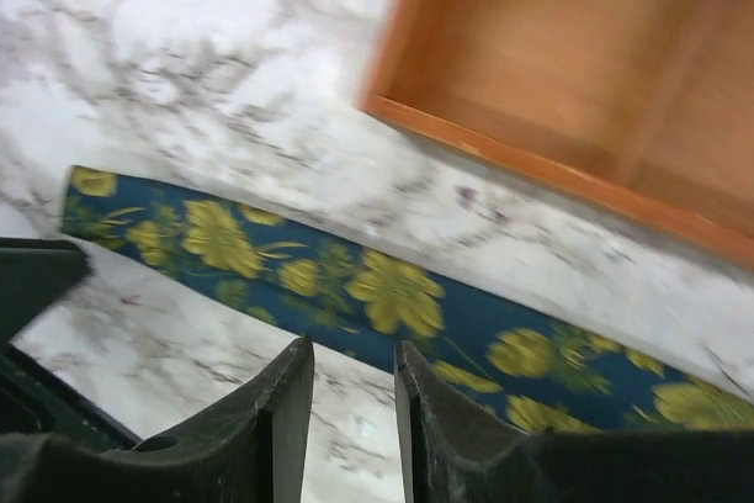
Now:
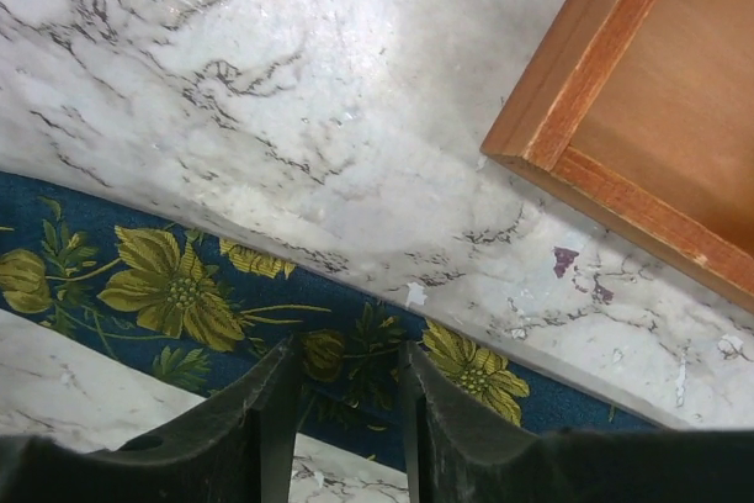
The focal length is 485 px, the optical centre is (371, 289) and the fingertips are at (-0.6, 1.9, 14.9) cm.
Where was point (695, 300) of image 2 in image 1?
[573, 215]
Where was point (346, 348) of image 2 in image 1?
[319, 271]
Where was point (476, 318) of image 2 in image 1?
[413, 247]
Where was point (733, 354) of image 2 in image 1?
[618, 257]
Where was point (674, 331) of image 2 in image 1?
[562, 242]
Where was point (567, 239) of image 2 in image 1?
[466, 181]
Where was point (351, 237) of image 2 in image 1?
[328, 199]
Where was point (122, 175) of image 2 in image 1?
[203, 178]
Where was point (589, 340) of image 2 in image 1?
[498, 256]
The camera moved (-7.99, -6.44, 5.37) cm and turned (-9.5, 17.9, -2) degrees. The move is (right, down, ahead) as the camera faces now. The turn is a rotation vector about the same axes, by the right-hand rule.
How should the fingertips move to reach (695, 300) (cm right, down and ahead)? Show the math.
Same point in image 1: (573, 215)
Lens distortion: small
Corrected for the turn = (573, 215) rotated by (9.5, -17.9, 2) degrees = (419, 143)
Parallax in x = 419 - 695 = -276 px
Pixels from centre = 419 - 371 = 48 px
Depth = (focal length · move right - pixels from centre · move ahead) / parallax = (485 · (-7.99) - 48 · 5.37) / (-276) = (-3875.15 - 257.76) / (-276) = -4132.91 / (-276) = 15.0 cm
Right of the camera ≈ 10.2 cm
Down from the camera ≈ 0.3 cm
Offset = (right, down, depth) - fingertips = (10.2, 0.3, 15.0) - (-0.6, 1.9, 14.9) = (10.8, -1.6, 0.1) cm
If I closed now, would that point be between the fingertips? no
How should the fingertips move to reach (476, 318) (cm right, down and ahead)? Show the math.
Same point in image 1: (413, 247)
Lens distortion: small
Corrected for the turn = (413, 247) rotated by (9.5, -17.9, 2) degrees = (261, 160)
Parallax in x = 261 - 476 = -215 px
Pixels from centre = 261 - 371 = -110 px
Depth = (focal length · move right - pixels from centre · move ahead) / parallax = (485 · (-7.99) - (-110) · 5.37) / (-215) = (-3875.15 - (-590.7)) / (-215) = -3284.45 / (-215) = 15.3 cm
Right of the camera = (x - centre x) · depth / focal length = (476 - 371) · 15.3 / 485 = 3.3 cm
Down from the camera = (y - centre y) · depth / focal length = (318 - 289) · 15.3 / 485 = 0.9 cm
Offset = (right, down, depth) - fingertips = (3.3, 0.9, 15.3) - (-0.6, 1.9, 14.9) = (3.9, -1.0, 0.4) cm
If I closed now, would that point be between the fingertips? maybe
